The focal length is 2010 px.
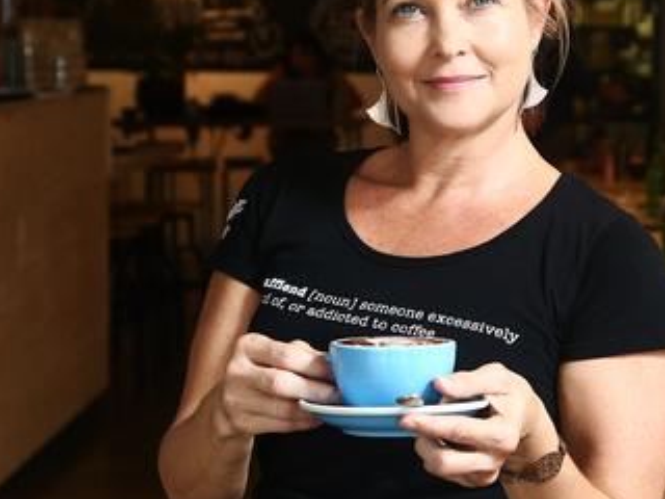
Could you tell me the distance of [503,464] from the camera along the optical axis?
1.69 m

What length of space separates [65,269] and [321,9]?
774 cm

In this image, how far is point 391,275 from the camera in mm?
1921

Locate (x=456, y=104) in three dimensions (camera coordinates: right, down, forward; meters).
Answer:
(0.12, -0.14, 1.91)

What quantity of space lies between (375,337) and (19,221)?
5.10m

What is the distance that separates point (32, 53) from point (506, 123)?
5.76m

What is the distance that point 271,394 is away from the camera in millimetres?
1694

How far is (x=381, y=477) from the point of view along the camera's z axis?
1893mm

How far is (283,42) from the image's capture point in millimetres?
15048

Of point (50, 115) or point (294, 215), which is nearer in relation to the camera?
point (294, 215)

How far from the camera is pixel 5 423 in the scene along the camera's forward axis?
6459mm

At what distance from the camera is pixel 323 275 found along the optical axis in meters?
1.96

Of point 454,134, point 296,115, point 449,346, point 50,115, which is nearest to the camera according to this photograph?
point 449,346

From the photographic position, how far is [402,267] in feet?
6.30

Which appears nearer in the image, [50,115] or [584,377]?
[584,377]

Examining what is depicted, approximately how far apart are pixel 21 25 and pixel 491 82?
5895mm

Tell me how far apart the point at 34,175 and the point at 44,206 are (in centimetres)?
18

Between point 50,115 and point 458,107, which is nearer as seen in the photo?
point 458,107

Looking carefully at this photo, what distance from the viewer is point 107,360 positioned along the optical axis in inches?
322

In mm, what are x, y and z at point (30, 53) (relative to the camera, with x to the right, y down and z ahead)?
(-1135, -737, 7507)

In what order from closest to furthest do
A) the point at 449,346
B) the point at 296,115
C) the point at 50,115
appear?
the point at 449,346
the point at 50,115
the point at 296,115

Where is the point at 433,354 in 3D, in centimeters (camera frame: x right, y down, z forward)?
(8, 8, 161)

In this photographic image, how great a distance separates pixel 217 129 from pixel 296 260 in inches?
514
